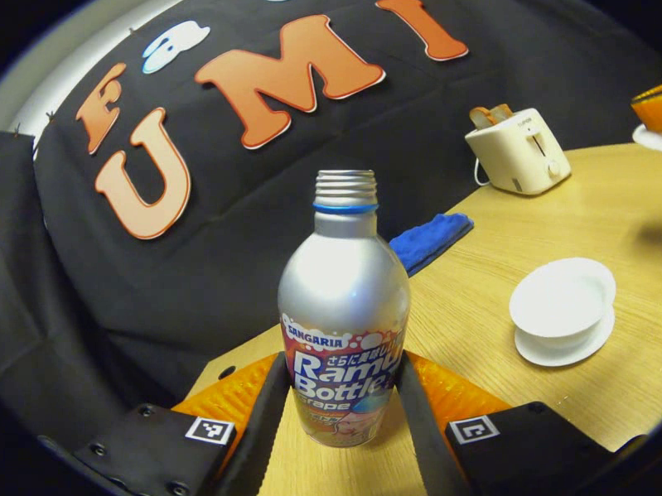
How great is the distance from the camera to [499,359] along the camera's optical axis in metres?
0.17

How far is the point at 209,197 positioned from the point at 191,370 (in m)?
0.55

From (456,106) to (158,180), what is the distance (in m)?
0.72

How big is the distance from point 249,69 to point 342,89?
22.1 cm

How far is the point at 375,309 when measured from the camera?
0.307 feet

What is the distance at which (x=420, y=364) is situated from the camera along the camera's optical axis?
12.0 centimetres

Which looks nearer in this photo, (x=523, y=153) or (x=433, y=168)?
(x=523, y=153)

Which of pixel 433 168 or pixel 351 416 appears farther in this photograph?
pixel 433 168

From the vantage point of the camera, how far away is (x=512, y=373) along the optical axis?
14.2cm

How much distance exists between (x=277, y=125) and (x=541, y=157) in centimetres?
51.6

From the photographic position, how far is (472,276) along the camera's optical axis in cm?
30.7

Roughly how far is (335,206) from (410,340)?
231 mm

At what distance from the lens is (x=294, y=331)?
102 mm

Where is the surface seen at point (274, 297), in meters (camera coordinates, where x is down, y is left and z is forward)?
(0.130, 0.130, 0.590)

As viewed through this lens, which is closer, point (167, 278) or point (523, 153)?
point (523, 153)

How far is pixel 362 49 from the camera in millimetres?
451

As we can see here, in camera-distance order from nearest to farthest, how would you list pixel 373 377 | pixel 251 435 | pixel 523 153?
pixel 251 435, pixel 373 377, pixel 523 153

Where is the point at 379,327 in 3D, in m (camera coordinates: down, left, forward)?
(0.034, -0.018, 0.095)

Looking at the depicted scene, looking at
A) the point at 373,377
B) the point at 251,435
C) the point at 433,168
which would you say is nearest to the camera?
the point at 251,435

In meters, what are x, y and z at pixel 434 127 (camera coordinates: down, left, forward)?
(-0.315, -0.236, 0.517)

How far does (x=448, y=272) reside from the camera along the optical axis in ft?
1.15

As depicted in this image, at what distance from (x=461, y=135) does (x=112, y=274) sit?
3.221ft

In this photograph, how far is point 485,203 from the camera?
19.44 inches
